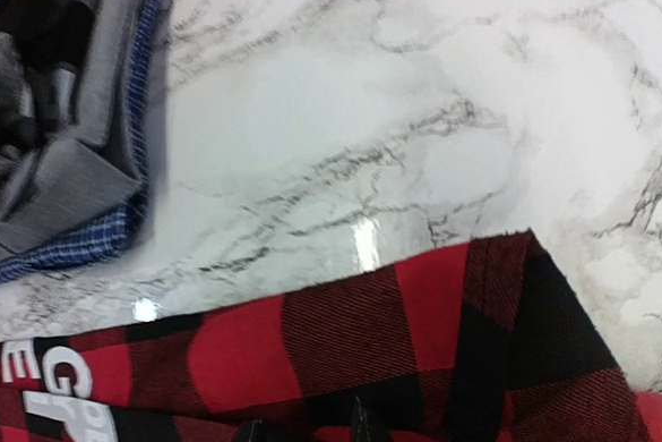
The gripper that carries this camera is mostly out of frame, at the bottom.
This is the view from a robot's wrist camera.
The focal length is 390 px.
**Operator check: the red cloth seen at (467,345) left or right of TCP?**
Confirmed: right.

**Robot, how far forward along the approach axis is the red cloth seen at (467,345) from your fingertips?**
It's 0.016 m.

